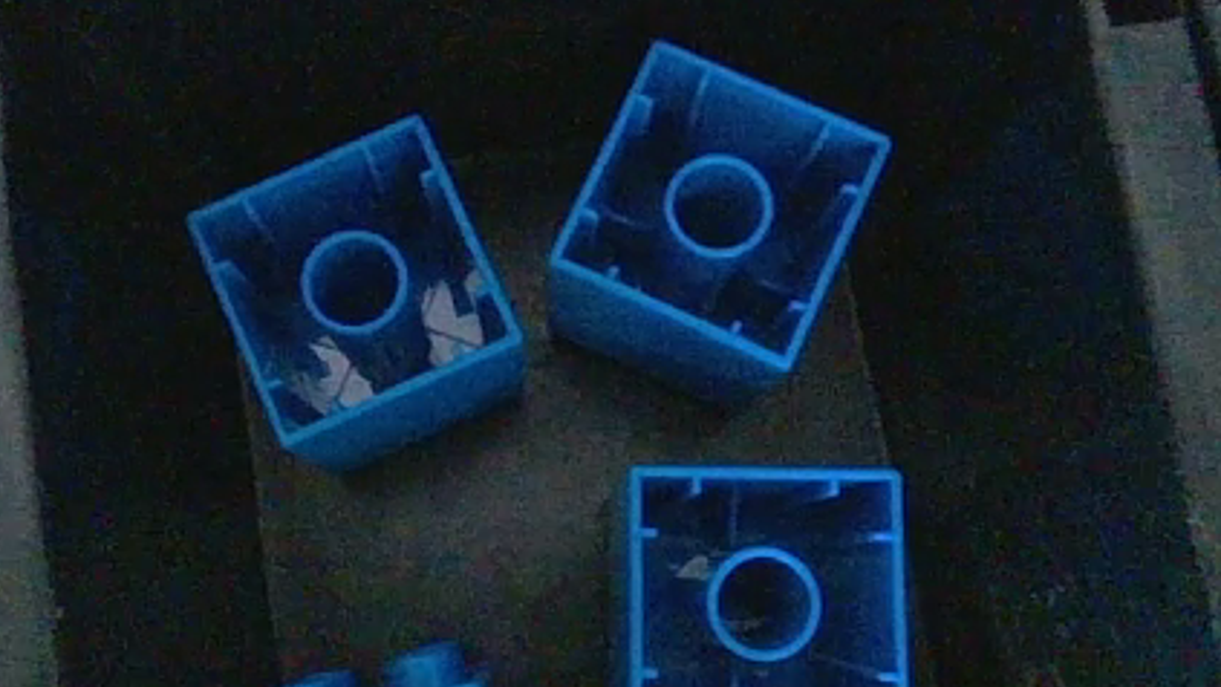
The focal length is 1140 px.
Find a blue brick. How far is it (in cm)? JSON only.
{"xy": [777, 209], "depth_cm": 14.8}
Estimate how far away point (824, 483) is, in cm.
13.3
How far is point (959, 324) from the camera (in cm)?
14.3
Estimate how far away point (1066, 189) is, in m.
0.112
